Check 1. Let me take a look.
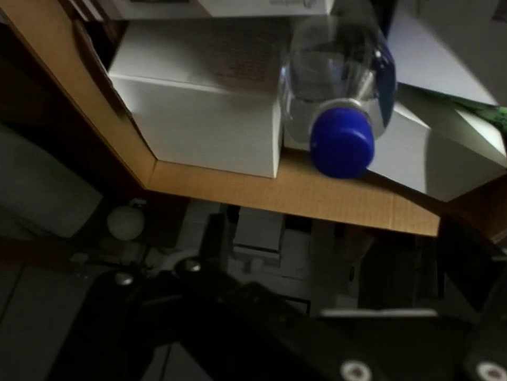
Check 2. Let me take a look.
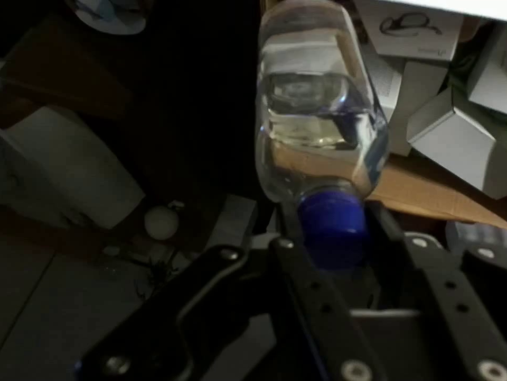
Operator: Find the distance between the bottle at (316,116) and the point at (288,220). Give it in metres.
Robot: It's about 0.07 m.
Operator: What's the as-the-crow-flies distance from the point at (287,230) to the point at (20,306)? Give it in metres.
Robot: I get 4.41 m.
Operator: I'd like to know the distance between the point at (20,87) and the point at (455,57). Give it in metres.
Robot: The distance is about 1.98 m.
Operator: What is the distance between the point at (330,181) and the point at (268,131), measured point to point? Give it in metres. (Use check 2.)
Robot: It comes to 0.04 m.
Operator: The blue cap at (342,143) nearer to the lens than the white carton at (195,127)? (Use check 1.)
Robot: Yes
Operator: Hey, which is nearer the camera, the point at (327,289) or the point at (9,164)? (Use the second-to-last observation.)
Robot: The point at (9,164) is in front.
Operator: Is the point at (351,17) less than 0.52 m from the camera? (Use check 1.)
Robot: Yes
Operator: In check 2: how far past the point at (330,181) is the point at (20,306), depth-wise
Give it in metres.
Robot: By about 3.60 m.
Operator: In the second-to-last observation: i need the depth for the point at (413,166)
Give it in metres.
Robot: Somewhere near 0.37 m.
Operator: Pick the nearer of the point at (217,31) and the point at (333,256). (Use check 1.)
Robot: Should be the point at (217,31).
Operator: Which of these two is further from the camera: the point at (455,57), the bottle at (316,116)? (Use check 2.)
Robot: Looks like the point at (455,57).
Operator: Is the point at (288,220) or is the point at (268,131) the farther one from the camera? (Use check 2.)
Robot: Probably the point at (268,131).
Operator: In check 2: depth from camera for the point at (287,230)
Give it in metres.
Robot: 0.14 m.
